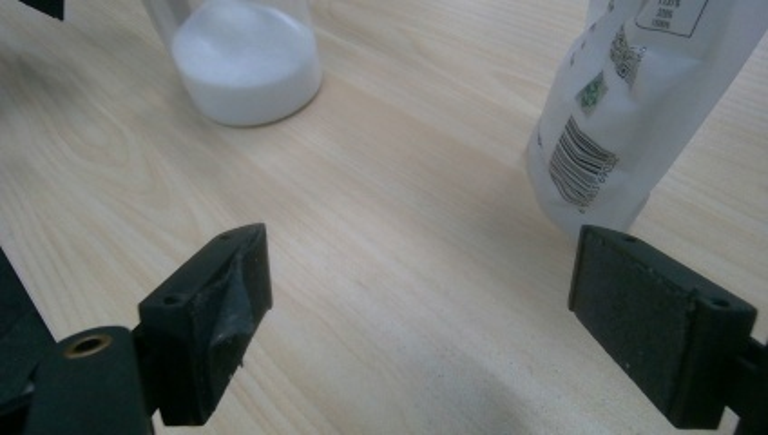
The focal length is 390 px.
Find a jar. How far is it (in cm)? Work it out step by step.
Location: (243, 58)
Endpoints: (174, 63), (317, 63)
Apparent size = 317 - 174 = 143 px
Real size ≈ 7.4 cm
Distance = focal length · real size / apparent size = 390 · 7.4 / 143 = 20.2 cm
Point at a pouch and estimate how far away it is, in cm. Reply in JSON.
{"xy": [634, 109], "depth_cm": 12.0}
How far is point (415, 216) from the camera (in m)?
0.177
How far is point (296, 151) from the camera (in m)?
0.208
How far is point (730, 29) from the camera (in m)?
0.093
